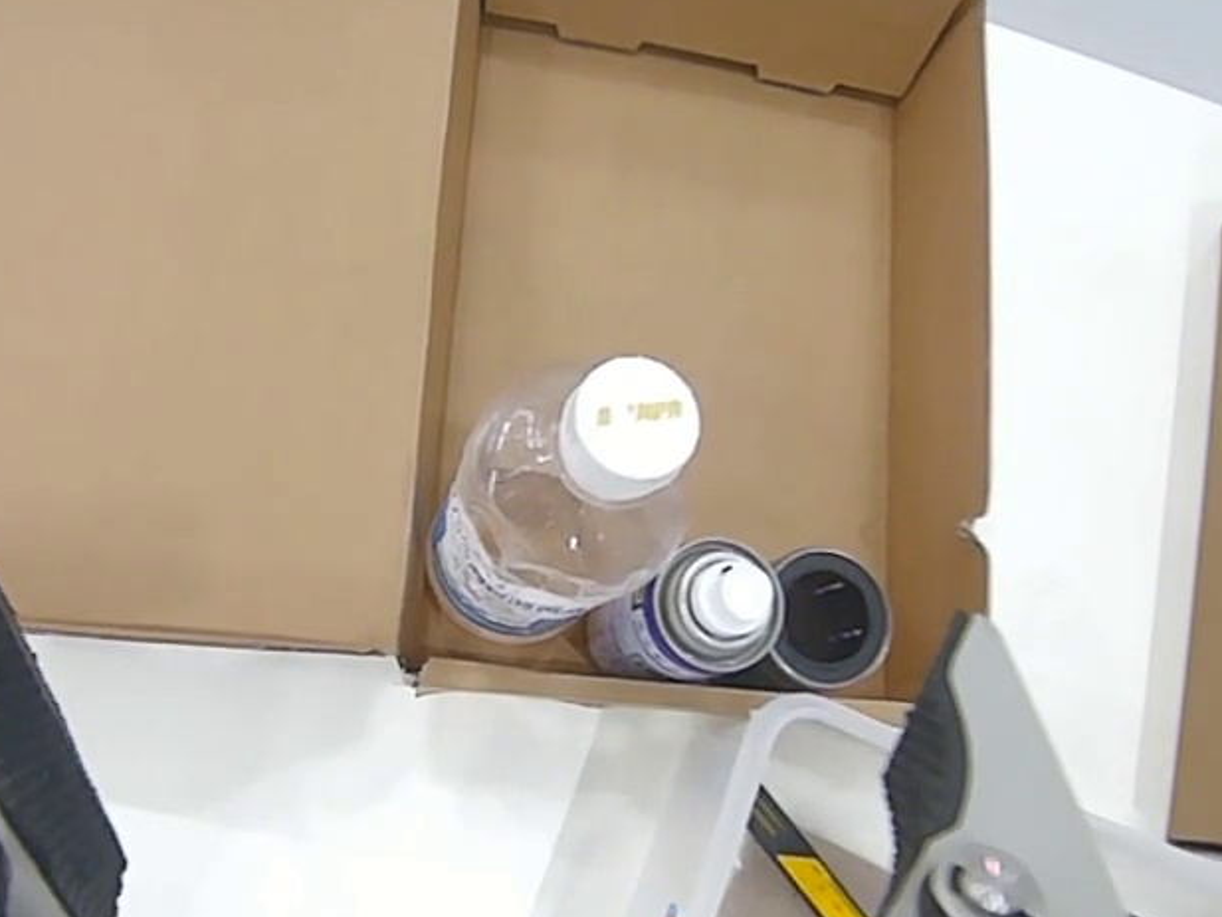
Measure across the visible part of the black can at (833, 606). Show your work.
True span: about 5.2 cm
Opposite edges: (796, 689), (854, 559)
Span in pixels = sqrt((854 - 796)^2 + (689 - 559)^2) = 142 px
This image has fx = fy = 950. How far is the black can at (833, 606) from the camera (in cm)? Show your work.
Distance from the camera = focal length * true span / span in pixels = 950 * 5.2 / 142 = 34.8 cm
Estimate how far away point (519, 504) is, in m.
0.253
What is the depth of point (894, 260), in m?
0.438
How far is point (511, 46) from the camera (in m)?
0.423
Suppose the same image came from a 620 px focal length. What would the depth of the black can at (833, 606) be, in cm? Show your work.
Distance from the camera = focal length * true span / span in pixels = 620 * 5.2 / 142 = 22.7 cm
